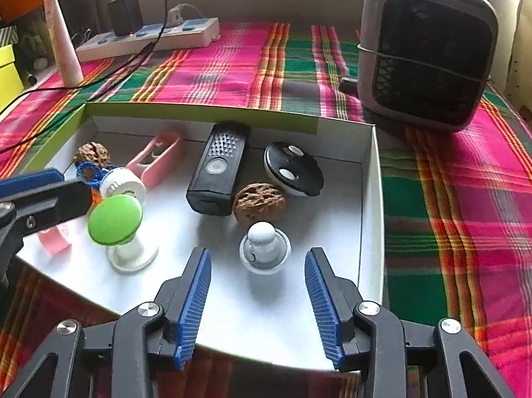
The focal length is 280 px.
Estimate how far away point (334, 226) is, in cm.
16.2
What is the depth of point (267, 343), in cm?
12.0
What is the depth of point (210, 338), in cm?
12.3
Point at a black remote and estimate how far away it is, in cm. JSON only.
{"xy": [212, 188], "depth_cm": 15.8}
